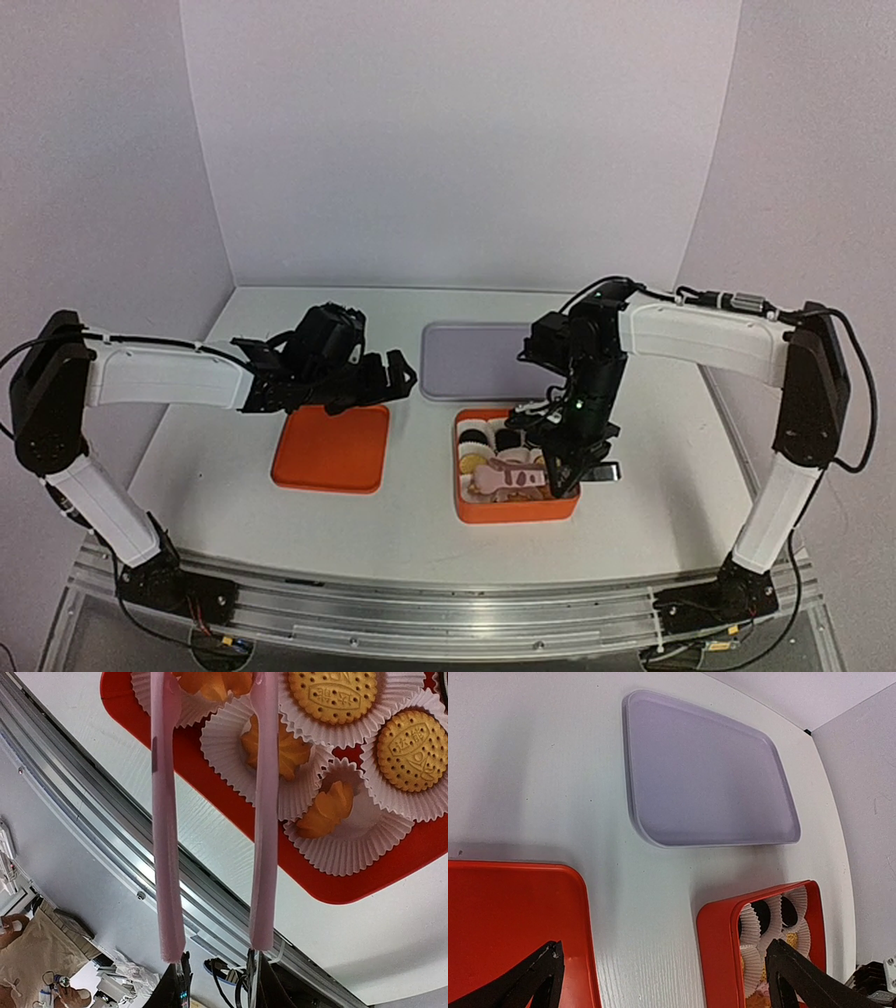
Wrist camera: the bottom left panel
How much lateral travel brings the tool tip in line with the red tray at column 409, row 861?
0.100 m to the right
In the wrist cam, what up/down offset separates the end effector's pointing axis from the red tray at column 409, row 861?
0.035 m up
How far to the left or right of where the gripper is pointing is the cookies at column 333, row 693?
0.060 m to the right
